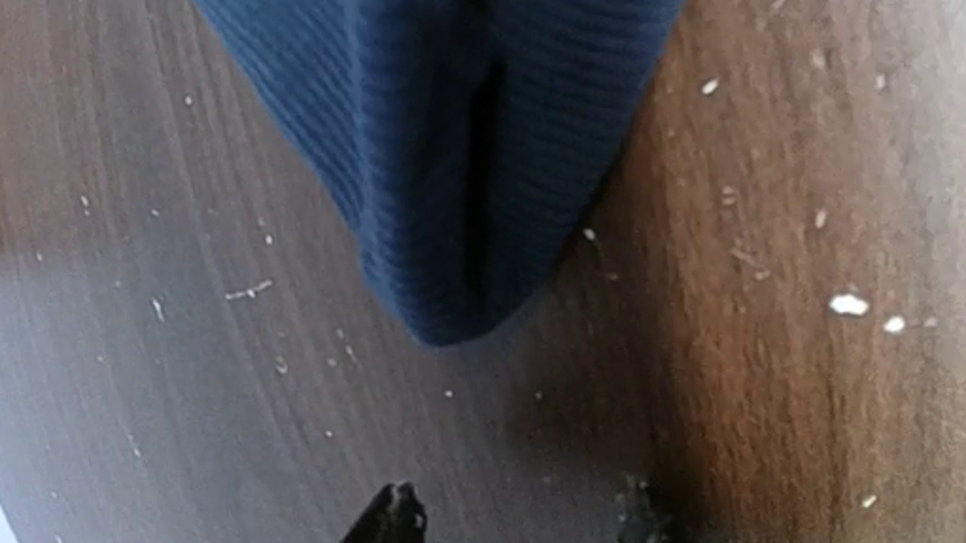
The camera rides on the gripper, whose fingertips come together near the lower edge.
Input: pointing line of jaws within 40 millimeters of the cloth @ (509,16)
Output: no
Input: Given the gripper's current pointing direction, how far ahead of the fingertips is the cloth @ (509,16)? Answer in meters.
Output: 0.02 meters
